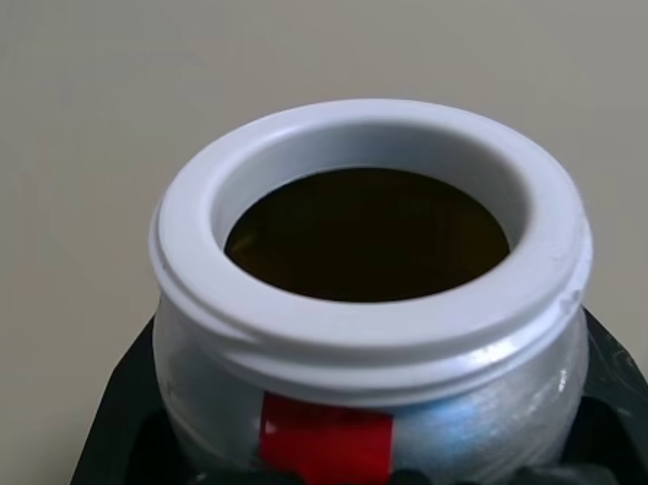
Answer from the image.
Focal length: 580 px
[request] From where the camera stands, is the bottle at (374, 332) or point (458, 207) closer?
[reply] bottle at (374, 332)
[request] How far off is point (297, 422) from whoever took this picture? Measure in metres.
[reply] 0.068
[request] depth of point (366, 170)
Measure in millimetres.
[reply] 100
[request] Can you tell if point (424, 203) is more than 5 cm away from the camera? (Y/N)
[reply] Y
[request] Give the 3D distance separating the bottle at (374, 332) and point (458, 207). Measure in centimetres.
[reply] 4.1
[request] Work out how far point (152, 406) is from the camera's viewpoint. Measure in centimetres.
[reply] 8.2
